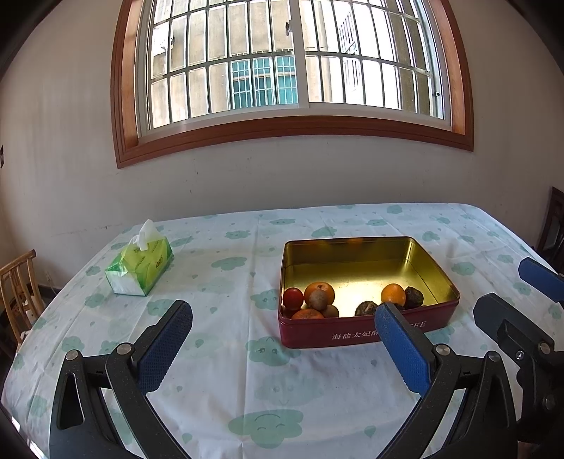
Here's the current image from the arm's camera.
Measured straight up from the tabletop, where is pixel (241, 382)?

approx. 0.0 inches

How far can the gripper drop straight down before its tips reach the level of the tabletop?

approx. 5.3 inches

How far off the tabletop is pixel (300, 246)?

approx. 1.6 inches

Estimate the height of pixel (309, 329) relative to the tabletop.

approx. 1.4 inches

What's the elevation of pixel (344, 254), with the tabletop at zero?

approx. 0.7 inches

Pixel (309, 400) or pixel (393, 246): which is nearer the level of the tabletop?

pixel (309, 400)

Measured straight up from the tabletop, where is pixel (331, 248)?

approx. 1.3 inches

